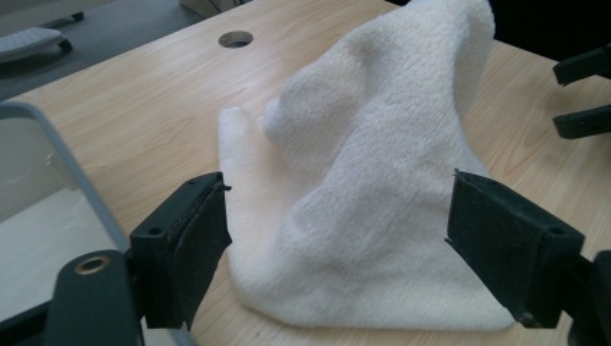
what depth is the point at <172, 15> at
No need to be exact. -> 70 inches.
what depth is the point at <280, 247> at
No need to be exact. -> 8 inches.
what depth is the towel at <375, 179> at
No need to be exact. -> 7 inches.
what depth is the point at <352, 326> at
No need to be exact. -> 8 inches.
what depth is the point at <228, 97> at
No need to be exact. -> 14 inches.
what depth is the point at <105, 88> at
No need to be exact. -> 15 inches.
